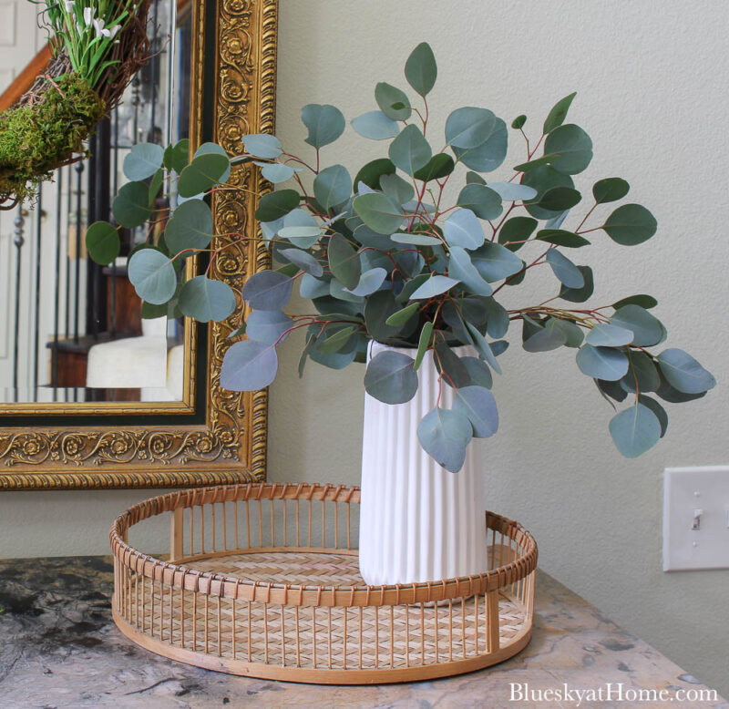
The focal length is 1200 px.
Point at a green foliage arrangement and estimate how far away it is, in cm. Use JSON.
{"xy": [415, 262], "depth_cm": 117.8}
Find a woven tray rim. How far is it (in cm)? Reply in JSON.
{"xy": [306, 592], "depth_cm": 108.6}
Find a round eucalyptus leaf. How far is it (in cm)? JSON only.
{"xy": [446, 436], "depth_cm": 104.9}
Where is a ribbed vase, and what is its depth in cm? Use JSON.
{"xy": [417, 493], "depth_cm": 122.8}
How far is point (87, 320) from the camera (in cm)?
142.7
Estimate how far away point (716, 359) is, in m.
1.655
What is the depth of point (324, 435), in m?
1.550
